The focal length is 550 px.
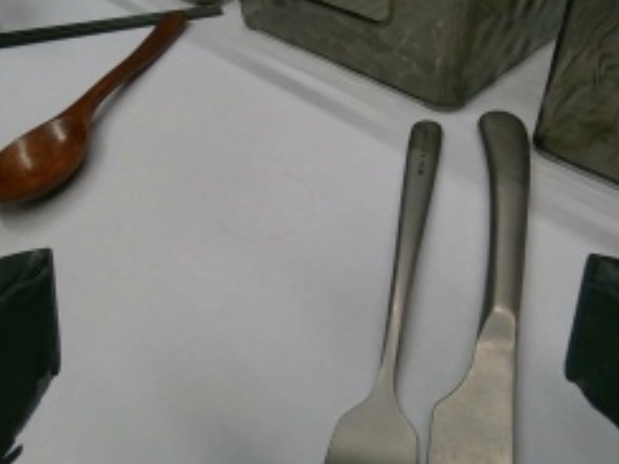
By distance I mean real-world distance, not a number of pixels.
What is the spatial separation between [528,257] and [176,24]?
0.785ft

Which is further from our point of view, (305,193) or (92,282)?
(305,193)

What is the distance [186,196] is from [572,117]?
0.149 m

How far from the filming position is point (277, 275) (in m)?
0.194

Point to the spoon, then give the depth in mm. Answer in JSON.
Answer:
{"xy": [49, 145], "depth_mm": 240}

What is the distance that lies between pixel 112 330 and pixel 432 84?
16.5 centimetres

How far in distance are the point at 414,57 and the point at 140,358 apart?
167 mm

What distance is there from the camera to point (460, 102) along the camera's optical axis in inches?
9.69

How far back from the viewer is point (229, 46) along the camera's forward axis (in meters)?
0.306

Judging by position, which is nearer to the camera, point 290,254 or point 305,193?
point 290,254

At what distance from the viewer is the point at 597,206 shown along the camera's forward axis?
0.673ft

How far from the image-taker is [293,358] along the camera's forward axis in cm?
17.1

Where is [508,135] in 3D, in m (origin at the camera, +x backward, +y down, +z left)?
(-0.228, -0.039, -0.079)

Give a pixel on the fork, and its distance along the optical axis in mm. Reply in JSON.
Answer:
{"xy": [399, 305], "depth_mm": 179}

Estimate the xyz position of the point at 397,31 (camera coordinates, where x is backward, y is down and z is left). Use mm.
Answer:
(-240, -86, -37)

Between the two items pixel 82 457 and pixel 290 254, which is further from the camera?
pixel 290 254

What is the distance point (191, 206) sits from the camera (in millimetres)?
221

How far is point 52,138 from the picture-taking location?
9.56 inches

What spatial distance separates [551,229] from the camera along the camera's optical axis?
19.9 centimetres
